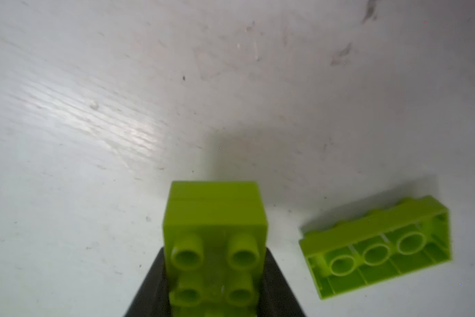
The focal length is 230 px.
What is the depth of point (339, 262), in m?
0.114
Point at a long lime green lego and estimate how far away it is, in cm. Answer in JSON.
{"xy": [374, 248], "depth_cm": 11.1}
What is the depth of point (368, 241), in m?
0.107
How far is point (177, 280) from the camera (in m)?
0.078
